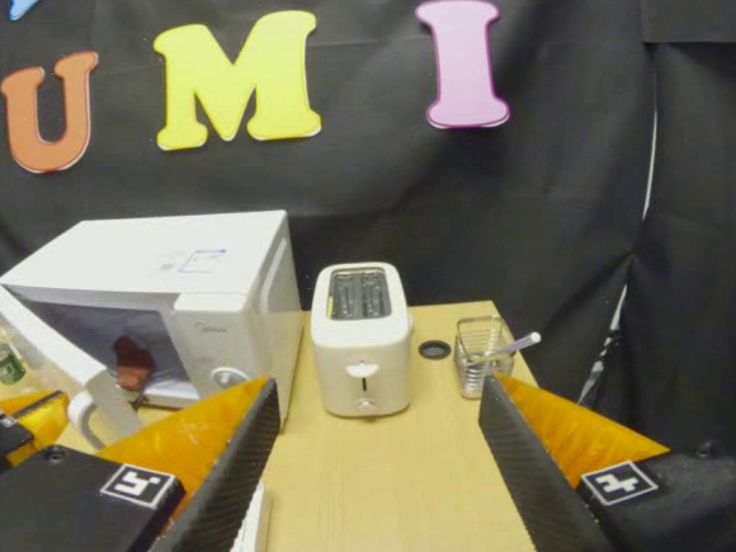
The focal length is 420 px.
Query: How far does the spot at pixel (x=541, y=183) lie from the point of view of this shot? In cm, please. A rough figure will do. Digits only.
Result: 80
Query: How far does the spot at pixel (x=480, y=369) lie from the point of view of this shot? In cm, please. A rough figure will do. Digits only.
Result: 53
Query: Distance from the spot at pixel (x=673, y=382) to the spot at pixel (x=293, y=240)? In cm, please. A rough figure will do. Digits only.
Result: 97
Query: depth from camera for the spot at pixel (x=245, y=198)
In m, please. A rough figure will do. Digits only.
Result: 0.82
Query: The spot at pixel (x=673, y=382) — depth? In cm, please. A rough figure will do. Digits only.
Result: 74
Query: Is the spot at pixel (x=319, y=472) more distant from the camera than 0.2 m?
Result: Yes
